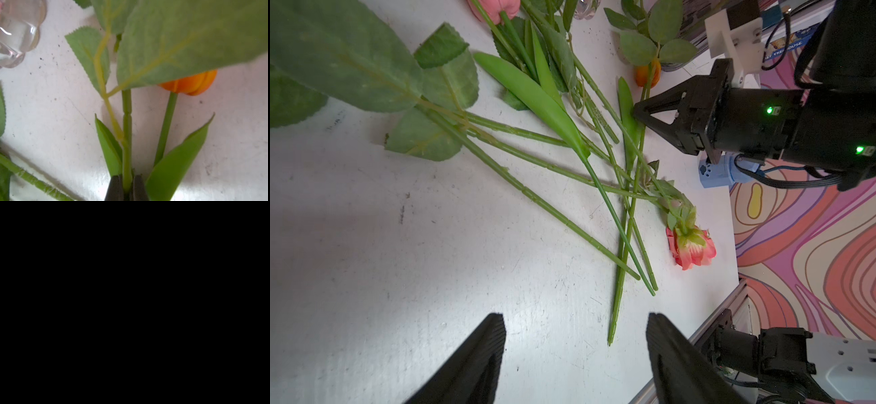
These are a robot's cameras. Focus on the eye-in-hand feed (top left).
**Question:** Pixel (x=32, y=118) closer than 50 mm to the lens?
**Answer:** No.

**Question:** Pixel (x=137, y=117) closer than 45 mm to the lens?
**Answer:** No.

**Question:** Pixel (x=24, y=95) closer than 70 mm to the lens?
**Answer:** No.

